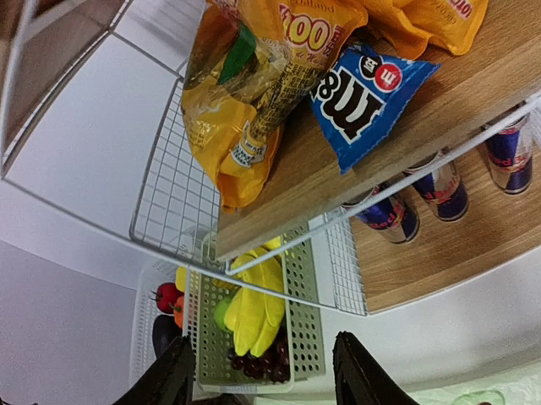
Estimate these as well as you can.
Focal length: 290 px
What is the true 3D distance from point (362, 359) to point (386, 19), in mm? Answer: They're about 142 millimetres apart.
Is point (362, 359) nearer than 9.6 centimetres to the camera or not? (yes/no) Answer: yes
